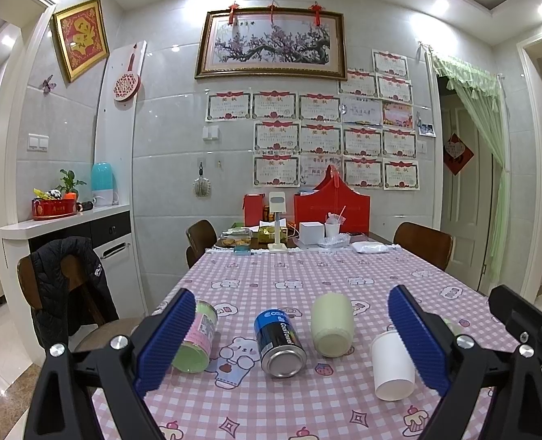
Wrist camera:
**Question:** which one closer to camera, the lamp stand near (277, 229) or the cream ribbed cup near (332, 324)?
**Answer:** The cream ribbed cup

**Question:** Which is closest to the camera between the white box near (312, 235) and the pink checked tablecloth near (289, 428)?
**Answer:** The pink checked tablecloth

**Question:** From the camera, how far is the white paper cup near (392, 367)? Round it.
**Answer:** Approx. 0.25 metres

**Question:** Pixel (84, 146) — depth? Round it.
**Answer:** Approx. 1.32 metres

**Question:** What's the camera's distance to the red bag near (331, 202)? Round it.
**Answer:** Approx. 1.29 metres

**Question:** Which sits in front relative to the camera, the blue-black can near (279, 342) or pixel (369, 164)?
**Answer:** The blue-black can near (279, 342)

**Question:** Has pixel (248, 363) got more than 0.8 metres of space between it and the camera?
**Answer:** No

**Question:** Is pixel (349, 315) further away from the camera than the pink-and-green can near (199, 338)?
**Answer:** Yes

